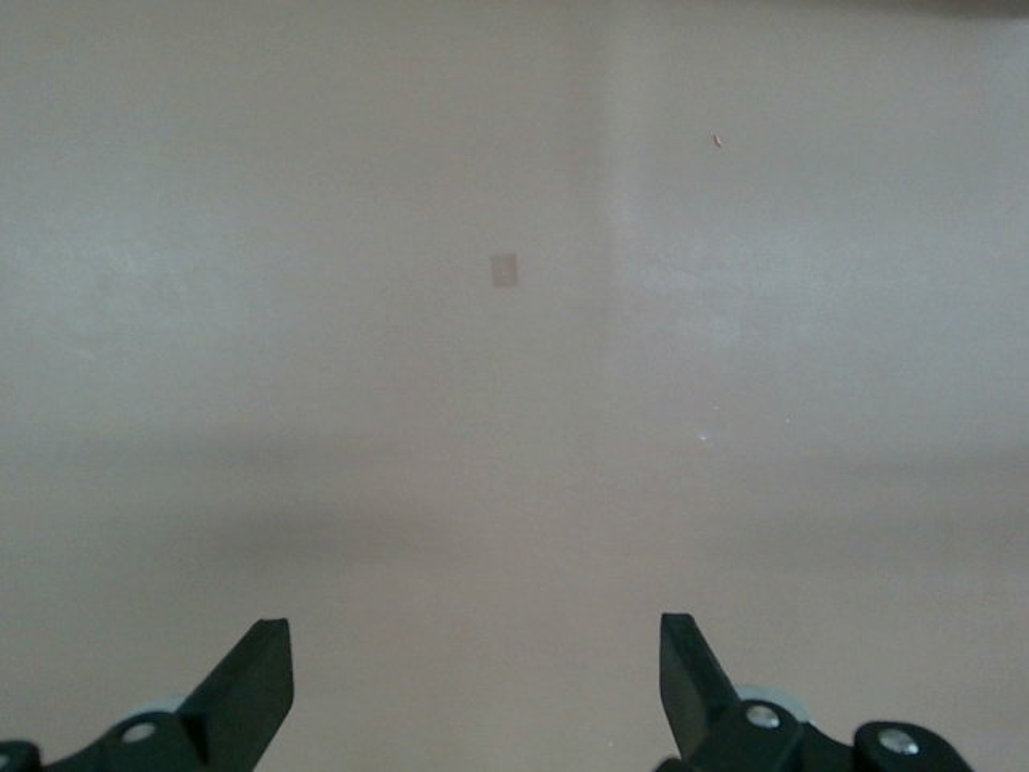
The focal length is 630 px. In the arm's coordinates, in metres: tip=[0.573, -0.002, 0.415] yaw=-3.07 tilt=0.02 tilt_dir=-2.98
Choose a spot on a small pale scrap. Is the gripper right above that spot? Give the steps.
Small pale scrap: pixel (502, 264)
Spot straight below the gripper: (498, 421)
Offset right in the image ≈ 0.007 m
Offset up in the image ≈ 0.145 m
Image right, in the arm's axes = (cos(yaw), sin(yaw)) = (cos(-3.07), sin(-3.07)) = (-0.997, -0.072)
Image up, in the arm's axes = (-sin(yaw), cos(yaw)) = (0.072, -0.997)
Move = offset right × image right + offset up × image up = 0.007 × (-0.997, -0.072) + 0.145 × (0.072, -0.997) = (0.003, -0.145) m
Goal = tip + move = (0.573, -0.002) + (0.003, -0.145) = (0.576, -0.147) m
Distance to move = √(0.003² + (-0.145)²) = 0.145 m
Lined up (within 0.02 m)? 0.145 ≥ 0.02, so no
